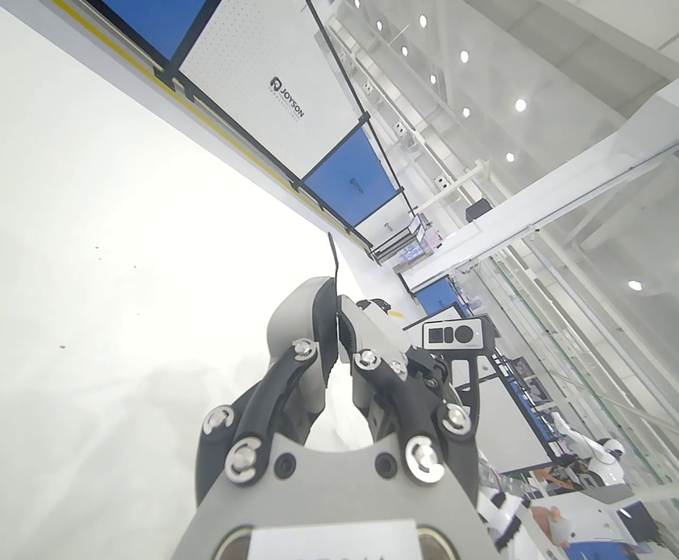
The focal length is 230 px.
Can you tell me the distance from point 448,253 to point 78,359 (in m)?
3.399

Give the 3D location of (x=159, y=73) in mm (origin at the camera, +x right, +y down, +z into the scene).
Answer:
(-1012, -1242, 1369)

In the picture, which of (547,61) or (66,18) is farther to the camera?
(547,61)

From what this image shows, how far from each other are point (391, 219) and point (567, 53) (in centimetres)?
265.6

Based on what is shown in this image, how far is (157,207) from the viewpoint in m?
0.269

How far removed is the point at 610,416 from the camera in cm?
362.7

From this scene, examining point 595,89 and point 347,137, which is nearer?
point 347,137

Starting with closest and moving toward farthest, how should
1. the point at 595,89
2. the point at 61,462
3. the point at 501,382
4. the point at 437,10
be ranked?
1. the point at 61,462
2. the point at 501,382
3. the point at 595,89
4. the point at 437,10

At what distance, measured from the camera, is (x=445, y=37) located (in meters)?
3.769

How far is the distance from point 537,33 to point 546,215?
2305mm

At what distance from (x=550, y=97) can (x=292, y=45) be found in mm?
3434

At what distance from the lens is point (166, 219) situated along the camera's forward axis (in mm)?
271

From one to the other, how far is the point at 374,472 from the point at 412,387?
2.8 centimetres

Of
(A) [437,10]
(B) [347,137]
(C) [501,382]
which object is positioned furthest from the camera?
(A) [437,10]

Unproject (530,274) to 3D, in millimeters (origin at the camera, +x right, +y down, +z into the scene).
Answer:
(3328, -222, 3997)

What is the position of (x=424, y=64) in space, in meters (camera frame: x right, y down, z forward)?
(1.682, -4.161, 4.392)

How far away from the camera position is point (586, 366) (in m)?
3.769

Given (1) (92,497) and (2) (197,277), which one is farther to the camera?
(2) (197,277)

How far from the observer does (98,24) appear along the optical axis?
118.8 cm

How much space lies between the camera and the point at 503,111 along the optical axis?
137.91 inches

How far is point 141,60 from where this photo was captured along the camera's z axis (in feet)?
4.315

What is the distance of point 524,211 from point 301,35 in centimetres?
268.3

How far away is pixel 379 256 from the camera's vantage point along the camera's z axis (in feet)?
10.498
